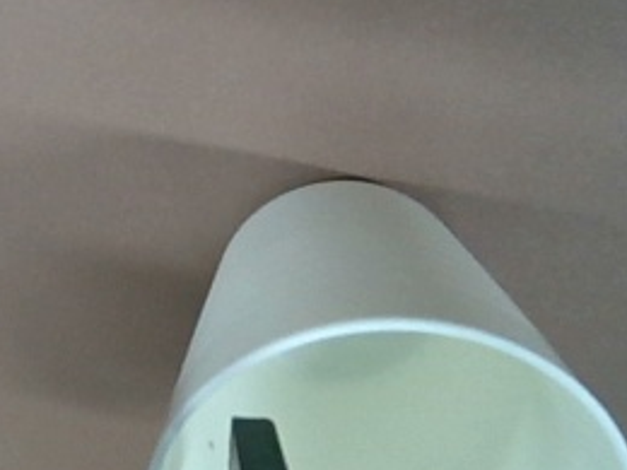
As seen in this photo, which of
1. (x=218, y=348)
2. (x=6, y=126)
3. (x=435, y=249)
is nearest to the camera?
(x=218, y=348)

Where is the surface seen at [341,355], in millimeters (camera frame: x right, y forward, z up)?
(6, 238, -29)

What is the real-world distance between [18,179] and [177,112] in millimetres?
42

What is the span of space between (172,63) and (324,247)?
0.06 m

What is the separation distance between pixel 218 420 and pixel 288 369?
0.03 m

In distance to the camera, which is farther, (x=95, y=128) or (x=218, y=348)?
(x=95, y=128)

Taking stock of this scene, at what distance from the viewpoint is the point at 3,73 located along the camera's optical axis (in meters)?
0.20

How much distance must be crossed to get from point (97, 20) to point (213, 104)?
32 millimetres

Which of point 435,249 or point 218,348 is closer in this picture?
point 218,348

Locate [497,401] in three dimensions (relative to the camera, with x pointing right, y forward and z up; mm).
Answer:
(36, 204, -33)

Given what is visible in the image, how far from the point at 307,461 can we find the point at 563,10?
114mm

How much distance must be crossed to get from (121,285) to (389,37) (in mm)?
86

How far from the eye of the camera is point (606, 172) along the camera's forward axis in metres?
0.22

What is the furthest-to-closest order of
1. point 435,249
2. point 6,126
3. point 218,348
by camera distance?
point 6,126
point 435,249
point 218,348

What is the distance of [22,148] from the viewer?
8.27 inches

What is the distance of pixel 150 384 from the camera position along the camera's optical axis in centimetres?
23.9

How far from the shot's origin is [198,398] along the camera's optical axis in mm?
145

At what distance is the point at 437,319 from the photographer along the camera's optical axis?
143 mm

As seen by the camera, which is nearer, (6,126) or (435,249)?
(435,249)

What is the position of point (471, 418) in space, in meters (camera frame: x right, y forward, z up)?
(0.032, 0.209, -0.038)

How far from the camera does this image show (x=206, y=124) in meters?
0.21

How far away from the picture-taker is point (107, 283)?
0.23 m

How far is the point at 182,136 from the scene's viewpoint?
0.692 ft
